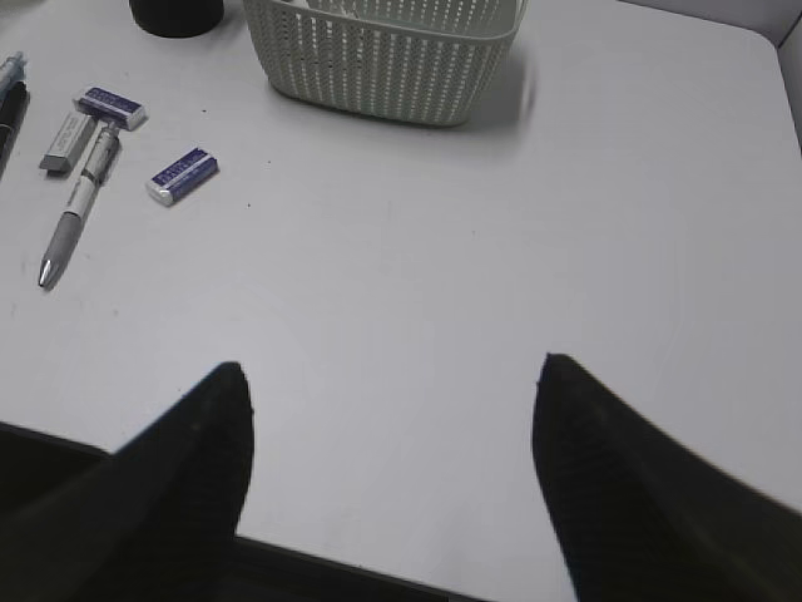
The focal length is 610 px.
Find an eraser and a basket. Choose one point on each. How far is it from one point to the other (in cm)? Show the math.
Eraser: at (183, 177), depth: about 42.8 cm
Basket: at (390, 57), depth: about 43.7 cm
Gap in the image plane: about 16.7 cm
Depth gap = 43.7 - 42.8 = 0.9 cm
Total distance = sqrt(gap in the image plane^2 + depth gap^2) = sqrt(16.7^2 + 0.9^2) = 16.7 cm
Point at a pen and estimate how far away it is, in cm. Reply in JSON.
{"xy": [77, 213], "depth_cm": 40.5}
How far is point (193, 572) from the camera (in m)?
0.09
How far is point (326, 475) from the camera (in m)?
0.33
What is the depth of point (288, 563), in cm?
31.1
